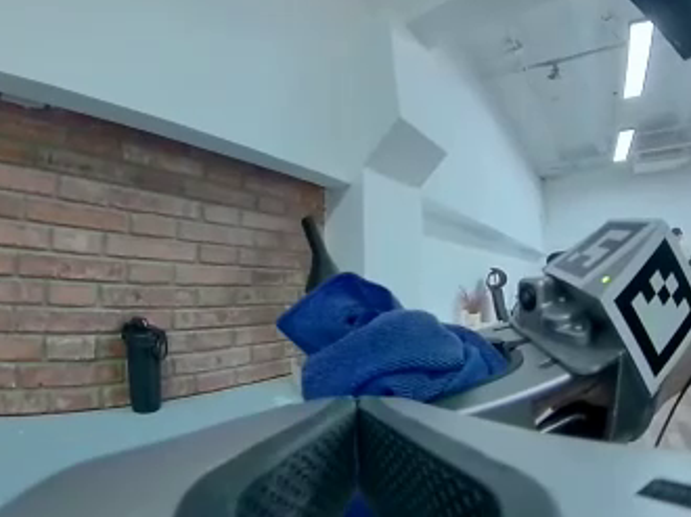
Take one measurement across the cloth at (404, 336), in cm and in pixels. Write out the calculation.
Real size ≈ 11.1 cm
Edge pixels: (285, 335), (480, 338)
Apparent size = √((480 - 285)² + (338 - 335)²) = 195 px
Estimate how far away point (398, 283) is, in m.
1.218
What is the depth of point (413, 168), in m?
1.301
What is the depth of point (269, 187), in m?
1.020
